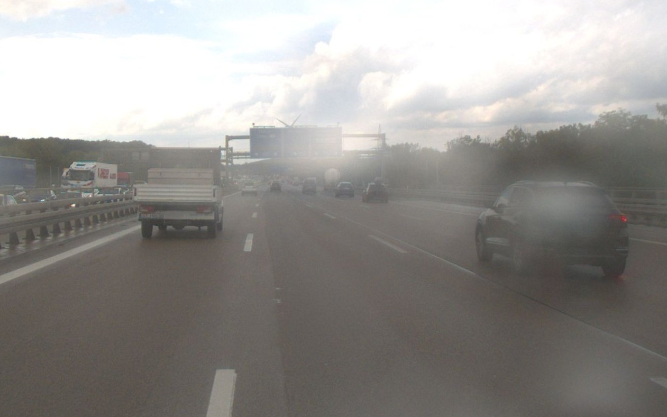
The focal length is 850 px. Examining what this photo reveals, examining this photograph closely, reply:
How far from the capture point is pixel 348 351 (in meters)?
7.82

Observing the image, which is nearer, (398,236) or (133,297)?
(133,297)

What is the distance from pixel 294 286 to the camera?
12497 millimetres

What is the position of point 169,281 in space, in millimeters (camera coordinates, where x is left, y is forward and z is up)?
(2475, 12834, -1050)

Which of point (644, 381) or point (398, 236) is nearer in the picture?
point (644, 381)

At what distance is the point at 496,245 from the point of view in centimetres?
1605

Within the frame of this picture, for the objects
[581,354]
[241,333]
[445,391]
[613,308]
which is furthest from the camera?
[613,308]

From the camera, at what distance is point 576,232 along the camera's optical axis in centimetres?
1275

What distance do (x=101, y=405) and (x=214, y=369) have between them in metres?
1.27

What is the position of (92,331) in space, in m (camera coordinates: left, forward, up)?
(2.44, 8.57, -1.18)

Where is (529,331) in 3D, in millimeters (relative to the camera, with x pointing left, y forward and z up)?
(-2012, 8966, -1201)

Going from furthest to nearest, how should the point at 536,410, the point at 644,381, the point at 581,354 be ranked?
1. the point at 581,354
2. the point at 644,381
3. the point at 536,410

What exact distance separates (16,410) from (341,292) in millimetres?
6770

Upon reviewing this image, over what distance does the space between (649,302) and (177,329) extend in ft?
22.4

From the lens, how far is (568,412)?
5.85 meters

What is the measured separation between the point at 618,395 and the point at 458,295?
5446mm

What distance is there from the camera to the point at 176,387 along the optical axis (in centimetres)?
629

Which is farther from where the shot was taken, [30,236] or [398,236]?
[398,236]

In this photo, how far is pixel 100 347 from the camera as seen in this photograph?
25.2 feet

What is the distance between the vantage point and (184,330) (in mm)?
8697

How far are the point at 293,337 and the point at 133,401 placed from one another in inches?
103

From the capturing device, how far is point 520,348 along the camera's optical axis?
8.00 metres

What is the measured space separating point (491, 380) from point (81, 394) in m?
3.10
